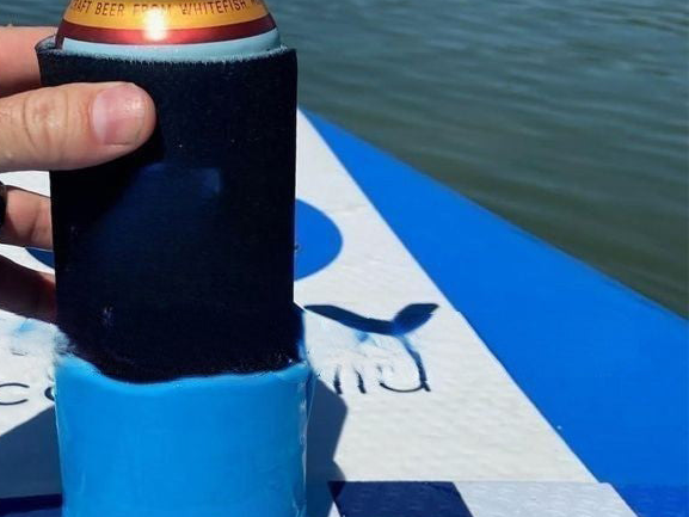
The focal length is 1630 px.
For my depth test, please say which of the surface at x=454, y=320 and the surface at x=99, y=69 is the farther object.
surface at x=454, y=320
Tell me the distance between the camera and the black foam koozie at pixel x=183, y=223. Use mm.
437
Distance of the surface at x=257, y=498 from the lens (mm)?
472
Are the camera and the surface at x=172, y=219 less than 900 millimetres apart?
Yes.
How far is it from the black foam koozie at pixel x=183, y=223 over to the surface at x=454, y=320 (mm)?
297
